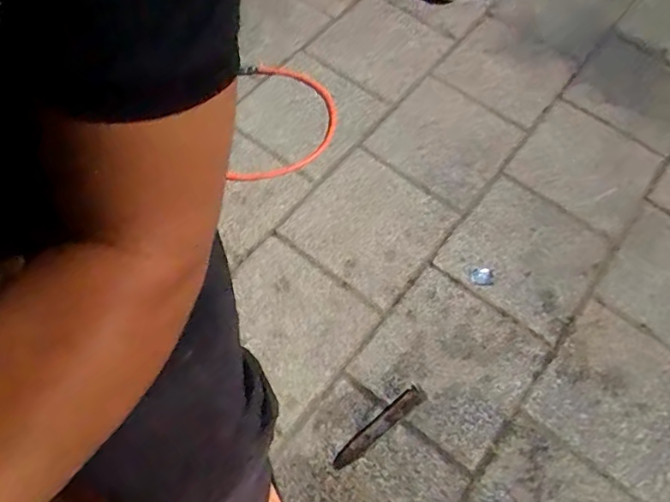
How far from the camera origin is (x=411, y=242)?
925 mm

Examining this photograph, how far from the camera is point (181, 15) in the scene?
0.254 meters

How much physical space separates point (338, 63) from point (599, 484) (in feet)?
3.023

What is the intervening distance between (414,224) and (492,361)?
27.3 cm

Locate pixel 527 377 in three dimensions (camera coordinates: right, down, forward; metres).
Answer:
(0.310, 0.204, 0.828)

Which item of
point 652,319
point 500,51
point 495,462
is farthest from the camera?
point 500,51

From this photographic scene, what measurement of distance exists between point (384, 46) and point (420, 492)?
898 mm

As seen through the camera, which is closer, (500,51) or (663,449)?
(663,449)

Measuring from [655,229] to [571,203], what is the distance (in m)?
0.176

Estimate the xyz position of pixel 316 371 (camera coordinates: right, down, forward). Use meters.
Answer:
(-0.029, 0.190, 0.812)

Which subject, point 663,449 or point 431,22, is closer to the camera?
point 663,449

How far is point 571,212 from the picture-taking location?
3.247ft

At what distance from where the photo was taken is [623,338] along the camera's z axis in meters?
0.858

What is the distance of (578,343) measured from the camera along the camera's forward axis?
85.4cm

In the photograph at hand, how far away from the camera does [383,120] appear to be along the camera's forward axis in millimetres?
1031

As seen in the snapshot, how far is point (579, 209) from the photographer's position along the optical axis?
98.2 centimetres

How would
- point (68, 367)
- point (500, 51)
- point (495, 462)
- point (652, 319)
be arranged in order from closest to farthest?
point (68, 367) → point (495, 462) → point (652, 319) → point (500, 51)

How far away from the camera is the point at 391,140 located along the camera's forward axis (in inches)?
40.92

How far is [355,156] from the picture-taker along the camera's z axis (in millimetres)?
982

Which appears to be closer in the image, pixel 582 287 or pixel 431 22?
pixel 582 287

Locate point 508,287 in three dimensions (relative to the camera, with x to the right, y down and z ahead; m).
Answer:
(0.305, 0.064, 0.901)

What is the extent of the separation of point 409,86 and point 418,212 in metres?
0.290

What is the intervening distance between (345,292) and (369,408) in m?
0.195
